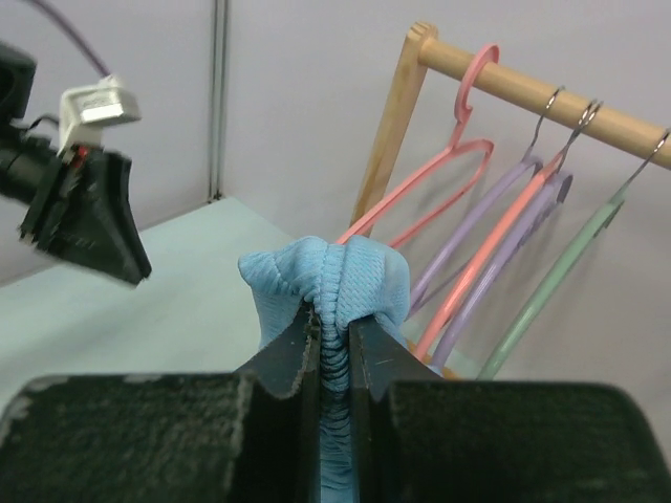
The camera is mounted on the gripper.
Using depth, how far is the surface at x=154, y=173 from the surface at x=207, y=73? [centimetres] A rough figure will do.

26 centimetres

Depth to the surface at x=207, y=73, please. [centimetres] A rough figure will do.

95 centimetres

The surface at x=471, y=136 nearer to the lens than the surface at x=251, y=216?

yes

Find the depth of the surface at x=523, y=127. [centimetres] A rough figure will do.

62 centimetres

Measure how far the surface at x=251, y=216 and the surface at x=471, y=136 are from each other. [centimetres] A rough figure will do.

61 centimetres

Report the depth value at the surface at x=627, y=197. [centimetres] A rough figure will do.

58 centimetres

